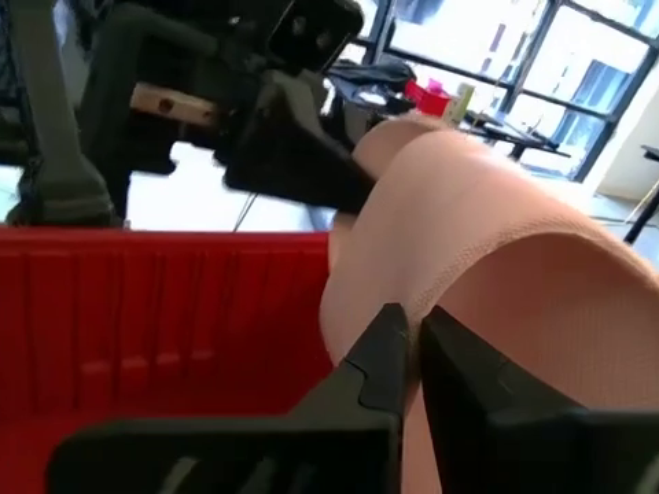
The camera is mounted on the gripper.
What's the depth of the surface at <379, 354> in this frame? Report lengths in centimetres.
7.7
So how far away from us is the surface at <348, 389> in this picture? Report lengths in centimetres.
6.5
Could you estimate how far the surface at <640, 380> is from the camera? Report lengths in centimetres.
13.5
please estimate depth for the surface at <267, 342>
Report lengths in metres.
0.539
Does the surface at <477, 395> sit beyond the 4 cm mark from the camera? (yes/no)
yes
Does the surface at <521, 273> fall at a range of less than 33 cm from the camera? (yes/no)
yes
